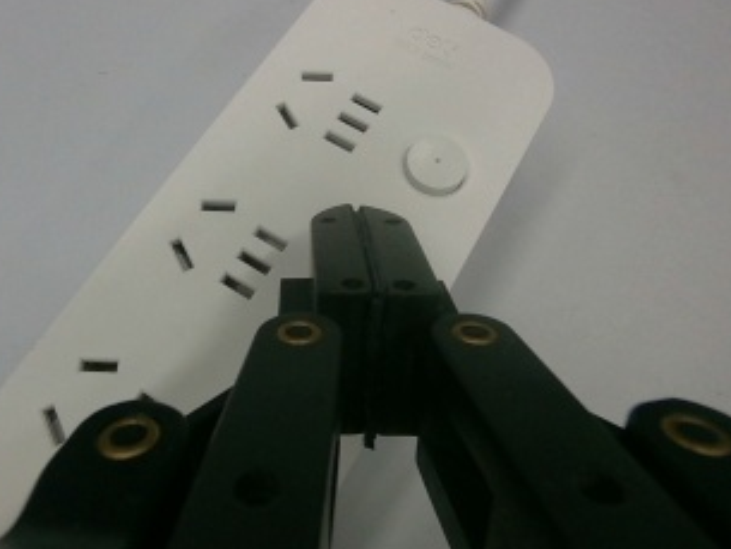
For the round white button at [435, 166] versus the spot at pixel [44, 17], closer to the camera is the round white button at [435, 166].
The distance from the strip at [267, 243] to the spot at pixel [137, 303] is three centimetres.
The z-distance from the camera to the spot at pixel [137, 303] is eleven centimetres.
